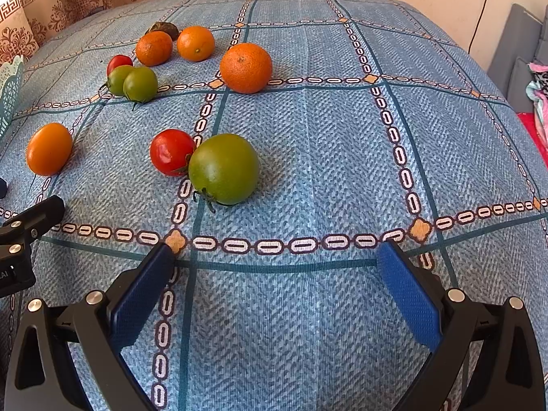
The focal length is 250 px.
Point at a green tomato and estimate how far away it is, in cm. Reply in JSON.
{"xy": [224, 167], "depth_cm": 10.7}
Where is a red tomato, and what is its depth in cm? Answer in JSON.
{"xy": [172, 147], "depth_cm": 12.5}
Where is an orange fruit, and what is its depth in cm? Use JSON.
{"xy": [247, 65], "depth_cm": 15.9}
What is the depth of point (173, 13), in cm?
30.7
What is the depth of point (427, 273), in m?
0.074
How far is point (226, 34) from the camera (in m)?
0.248
